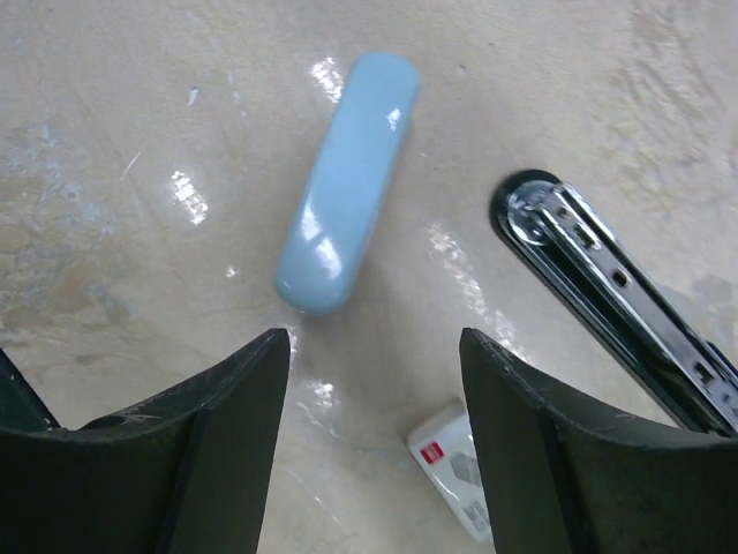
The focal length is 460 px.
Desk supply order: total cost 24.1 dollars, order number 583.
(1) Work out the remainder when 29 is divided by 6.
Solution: 5
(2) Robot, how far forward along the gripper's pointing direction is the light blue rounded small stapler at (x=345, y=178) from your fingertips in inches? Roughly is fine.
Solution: 2
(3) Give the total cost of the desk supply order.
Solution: 24.1 dollars
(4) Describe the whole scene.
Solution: A smooth, light blue rounded object lies on a shiny, worn grey-beige surface, with a long black and silver object to its right. A white item with a red mark is partly hidden behind one of the two dark gripper fingers at the bottom. Part of another dark object shows at the left edge.
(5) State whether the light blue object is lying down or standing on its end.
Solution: Lying down
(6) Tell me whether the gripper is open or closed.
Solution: The gripper is open.
